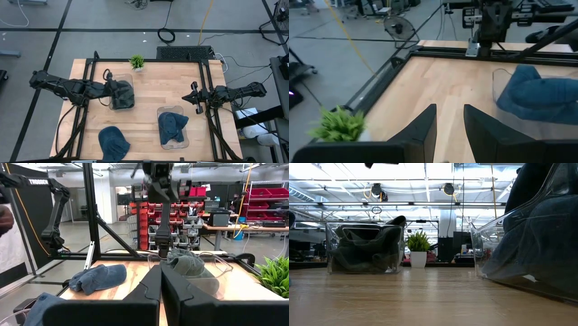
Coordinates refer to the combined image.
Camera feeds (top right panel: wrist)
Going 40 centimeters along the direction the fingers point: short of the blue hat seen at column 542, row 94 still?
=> No.
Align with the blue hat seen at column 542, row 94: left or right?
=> Right.
